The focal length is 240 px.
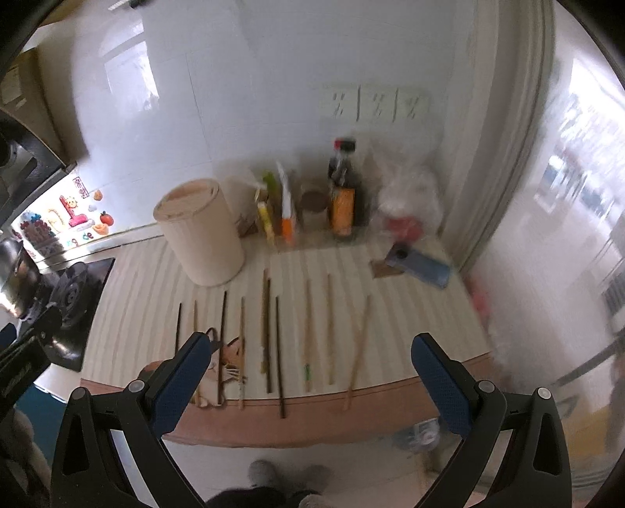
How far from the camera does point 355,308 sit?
0.45m

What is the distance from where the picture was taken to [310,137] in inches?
18.15

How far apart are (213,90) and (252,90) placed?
7.9 centimetres

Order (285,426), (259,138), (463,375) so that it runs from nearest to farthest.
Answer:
(463,375)
(285,426)
(259,138)

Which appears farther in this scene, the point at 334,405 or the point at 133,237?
the point at 133,237

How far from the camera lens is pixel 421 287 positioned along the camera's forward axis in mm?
476

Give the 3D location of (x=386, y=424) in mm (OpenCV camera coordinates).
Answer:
(100, 257, 314)

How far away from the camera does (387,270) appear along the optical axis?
0.50 meters

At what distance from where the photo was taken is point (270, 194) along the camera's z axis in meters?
0.47

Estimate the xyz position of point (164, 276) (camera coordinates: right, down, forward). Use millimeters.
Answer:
(-371, 30, 474)

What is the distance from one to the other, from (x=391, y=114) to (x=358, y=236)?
28.9 centimetres

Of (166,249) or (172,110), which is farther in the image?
(166,249)

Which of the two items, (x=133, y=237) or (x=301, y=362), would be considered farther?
(x=133, y=237)

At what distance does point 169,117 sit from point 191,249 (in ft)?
0.94

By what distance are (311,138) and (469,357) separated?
547mm

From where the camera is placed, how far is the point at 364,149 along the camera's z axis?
1.571 ft

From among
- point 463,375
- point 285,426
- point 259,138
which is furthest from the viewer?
point 259,138

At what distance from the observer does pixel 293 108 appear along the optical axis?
40.3 cm

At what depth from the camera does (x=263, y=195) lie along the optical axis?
46.1cm

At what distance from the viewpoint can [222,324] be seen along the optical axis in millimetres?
418

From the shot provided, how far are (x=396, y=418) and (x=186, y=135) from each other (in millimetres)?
663

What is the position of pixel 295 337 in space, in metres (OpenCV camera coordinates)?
(-0.050, 0.131, 0.410)

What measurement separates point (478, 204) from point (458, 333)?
30.7 cm
